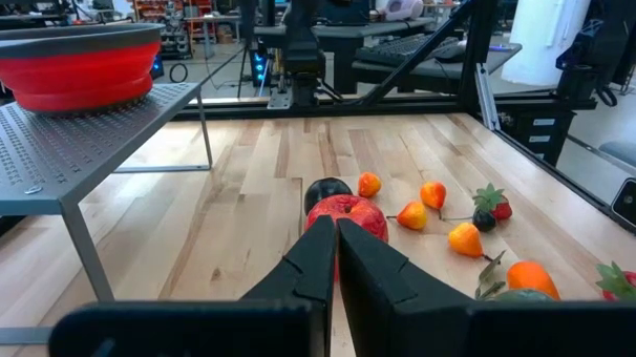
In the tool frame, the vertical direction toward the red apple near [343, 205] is down.
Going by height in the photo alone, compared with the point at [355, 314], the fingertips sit higher.
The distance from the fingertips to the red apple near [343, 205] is 21.7 centimeters.
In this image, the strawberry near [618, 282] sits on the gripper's right.
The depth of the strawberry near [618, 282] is 31.7 centimeters.
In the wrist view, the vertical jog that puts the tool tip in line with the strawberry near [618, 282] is 15.1 centimeters down.
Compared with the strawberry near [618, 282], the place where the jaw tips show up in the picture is higher.
